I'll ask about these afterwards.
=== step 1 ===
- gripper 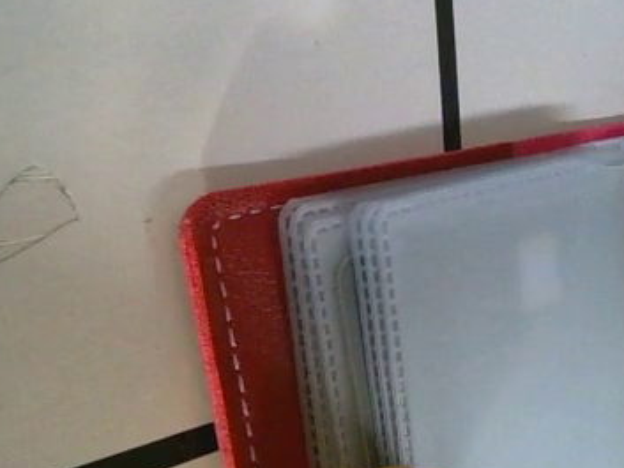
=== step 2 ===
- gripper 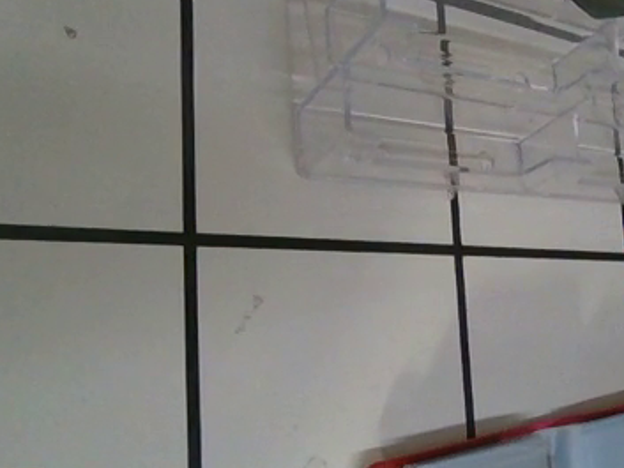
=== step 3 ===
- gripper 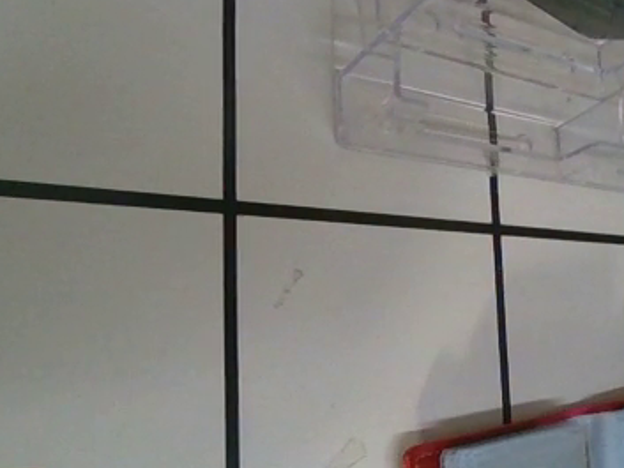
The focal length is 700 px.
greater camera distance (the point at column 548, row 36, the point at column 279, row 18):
The point at column 548, row 36.
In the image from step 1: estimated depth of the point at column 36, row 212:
76 mm.
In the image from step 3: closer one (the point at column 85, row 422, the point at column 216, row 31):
The point at column 85, row 422.
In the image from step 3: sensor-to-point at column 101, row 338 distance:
173 mm.
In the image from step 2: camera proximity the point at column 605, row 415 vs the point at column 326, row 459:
The point at column 326, row 459.
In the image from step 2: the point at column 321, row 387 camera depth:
216 mm.
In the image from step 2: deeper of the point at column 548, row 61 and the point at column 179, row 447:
The point at column 548, row 61.
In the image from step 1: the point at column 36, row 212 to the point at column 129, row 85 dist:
17 mm.
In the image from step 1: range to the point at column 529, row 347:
103 mm.
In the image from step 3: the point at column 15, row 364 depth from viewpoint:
163 mm.
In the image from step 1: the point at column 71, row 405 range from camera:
79 mm.
